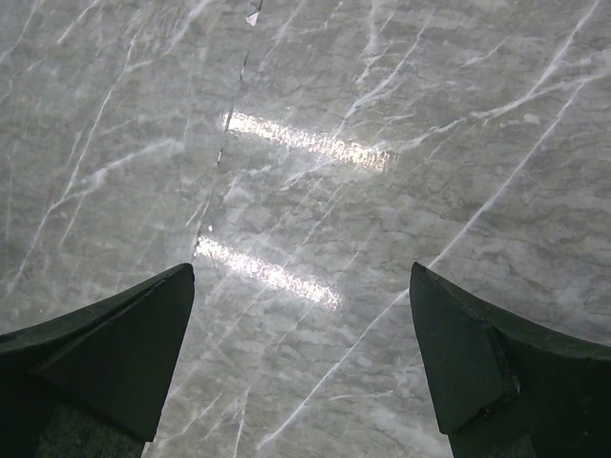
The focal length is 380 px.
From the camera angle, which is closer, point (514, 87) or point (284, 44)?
point (514, 87)

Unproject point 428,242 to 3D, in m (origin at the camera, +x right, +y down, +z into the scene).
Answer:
(0.074, 0.010, 0.241)

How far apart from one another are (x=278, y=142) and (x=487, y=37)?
0.488ft

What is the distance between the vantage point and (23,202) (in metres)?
0.358

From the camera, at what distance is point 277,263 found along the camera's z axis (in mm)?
276

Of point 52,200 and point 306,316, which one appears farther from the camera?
point 52,200

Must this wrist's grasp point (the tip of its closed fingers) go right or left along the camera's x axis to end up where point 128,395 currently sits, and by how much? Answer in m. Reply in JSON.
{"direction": "left", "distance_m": 0.043}

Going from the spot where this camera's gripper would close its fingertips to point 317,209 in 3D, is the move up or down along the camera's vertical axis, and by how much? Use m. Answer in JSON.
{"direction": "up", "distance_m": 0.031}

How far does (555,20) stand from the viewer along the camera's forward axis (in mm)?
214

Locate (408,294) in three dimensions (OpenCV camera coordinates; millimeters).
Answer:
(63, 44, 247)

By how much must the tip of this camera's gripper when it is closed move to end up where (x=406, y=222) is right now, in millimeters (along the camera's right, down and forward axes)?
(66, -21, 96)

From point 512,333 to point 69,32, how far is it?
411 mm

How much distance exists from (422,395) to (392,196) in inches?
5.24

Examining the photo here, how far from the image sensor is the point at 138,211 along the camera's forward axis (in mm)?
314

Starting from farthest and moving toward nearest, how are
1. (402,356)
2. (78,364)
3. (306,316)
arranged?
(306,316) → (402,356) → (78,364)

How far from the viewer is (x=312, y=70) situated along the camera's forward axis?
261 mm

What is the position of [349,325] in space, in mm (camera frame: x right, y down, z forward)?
(26, 68, 260)

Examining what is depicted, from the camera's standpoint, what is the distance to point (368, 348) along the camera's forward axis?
257mm

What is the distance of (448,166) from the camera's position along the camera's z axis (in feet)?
0.773

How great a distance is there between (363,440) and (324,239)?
5.64 inches

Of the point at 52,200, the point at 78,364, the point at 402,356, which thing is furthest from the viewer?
the point at 52,200

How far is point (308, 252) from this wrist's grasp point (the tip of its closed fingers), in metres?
0.118

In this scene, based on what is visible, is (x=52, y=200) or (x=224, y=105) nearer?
(x=224, y=105)

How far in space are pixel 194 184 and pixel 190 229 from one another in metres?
0.036

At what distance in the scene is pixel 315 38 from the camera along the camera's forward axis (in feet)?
0.852

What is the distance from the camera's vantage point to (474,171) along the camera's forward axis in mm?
231

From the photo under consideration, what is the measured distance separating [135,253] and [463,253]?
0.259m
